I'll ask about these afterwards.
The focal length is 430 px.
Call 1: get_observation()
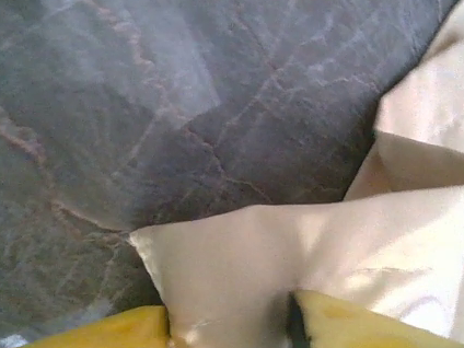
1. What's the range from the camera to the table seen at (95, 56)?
The depth is 76 millimetres.
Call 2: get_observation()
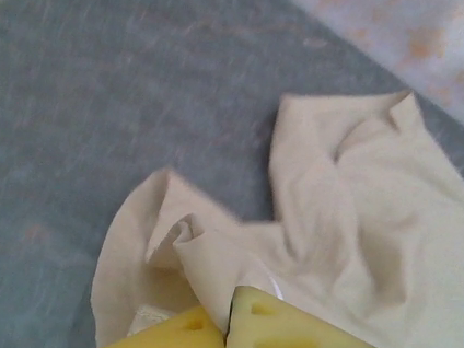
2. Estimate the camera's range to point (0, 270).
Somewhere near 304 millimetres.
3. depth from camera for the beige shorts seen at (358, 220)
That's 401 millimetres.
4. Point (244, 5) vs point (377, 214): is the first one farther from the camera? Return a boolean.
True
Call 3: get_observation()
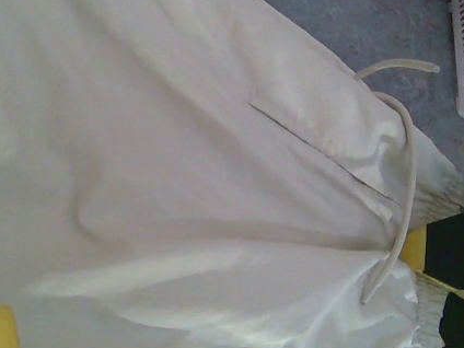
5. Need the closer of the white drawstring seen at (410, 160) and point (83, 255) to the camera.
Should be point (83, 255).
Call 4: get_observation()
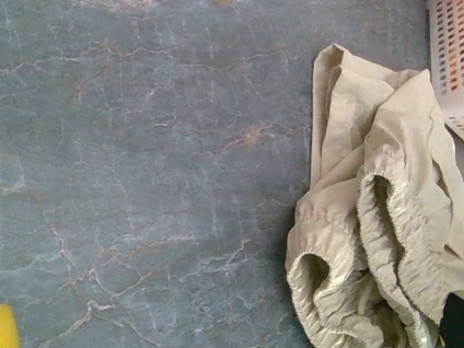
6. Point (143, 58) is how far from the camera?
Somewhere near 247 millimetres.
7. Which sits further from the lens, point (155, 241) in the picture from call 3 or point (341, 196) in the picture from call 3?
The farther one is point (341, 196) in the picture from call 3.
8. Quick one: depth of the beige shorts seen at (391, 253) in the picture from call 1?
Depth: 104 millimetres.
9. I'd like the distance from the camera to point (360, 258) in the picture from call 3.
It's 301 millimetres away.
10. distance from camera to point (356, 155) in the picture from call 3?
324 millimetres from the camera.
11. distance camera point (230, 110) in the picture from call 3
278 millimetres from the camera.
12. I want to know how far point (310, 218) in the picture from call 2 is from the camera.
Around 378 millimetres.
